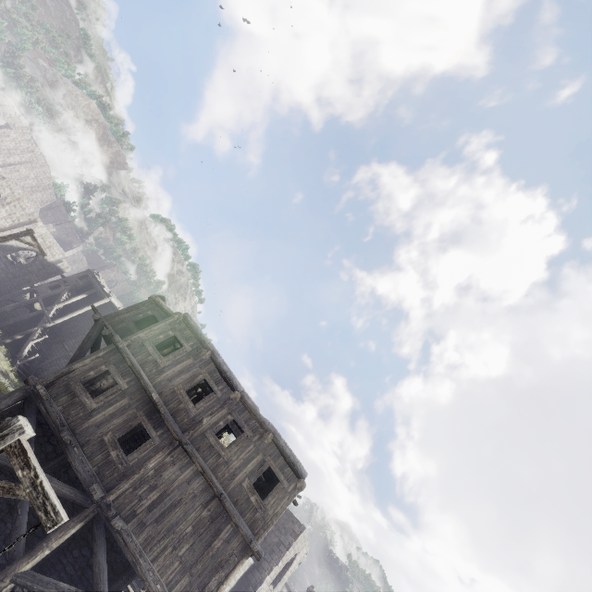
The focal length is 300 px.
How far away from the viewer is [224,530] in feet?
34.1

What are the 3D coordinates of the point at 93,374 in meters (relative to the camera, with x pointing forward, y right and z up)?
(11.16, -7.62, -2.95)

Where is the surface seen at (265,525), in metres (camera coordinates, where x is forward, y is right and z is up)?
(10.93, -1.11, -8.49)

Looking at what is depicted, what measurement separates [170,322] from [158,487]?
630 centimetres

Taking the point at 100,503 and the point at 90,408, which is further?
the point at 90,408

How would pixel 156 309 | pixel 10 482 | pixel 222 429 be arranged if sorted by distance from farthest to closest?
pixel 222 429 → pixel 156 309 → pixel 10 482

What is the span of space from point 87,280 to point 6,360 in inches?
467

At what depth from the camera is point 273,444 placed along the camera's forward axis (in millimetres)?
12367

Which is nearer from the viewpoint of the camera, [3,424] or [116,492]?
[3,424]

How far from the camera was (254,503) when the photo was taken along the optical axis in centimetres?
1108

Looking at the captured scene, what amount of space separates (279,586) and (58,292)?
118ft

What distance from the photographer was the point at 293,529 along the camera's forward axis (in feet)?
82.9

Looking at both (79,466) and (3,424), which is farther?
(79,466)

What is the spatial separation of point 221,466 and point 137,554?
335 centimetres

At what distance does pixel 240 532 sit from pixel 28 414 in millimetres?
8348

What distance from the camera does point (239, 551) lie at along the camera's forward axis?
10.3 m

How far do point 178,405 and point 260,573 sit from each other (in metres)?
20.8

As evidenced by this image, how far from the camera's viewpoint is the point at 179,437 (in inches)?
440

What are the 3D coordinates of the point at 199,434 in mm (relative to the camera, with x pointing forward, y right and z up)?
(11602, -3789, -5420)

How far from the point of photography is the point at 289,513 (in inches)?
1033

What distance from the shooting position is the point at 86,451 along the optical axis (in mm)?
10078

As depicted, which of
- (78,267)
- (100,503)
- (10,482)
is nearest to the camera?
(10,482)

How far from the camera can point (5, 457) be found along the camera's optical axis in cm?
927
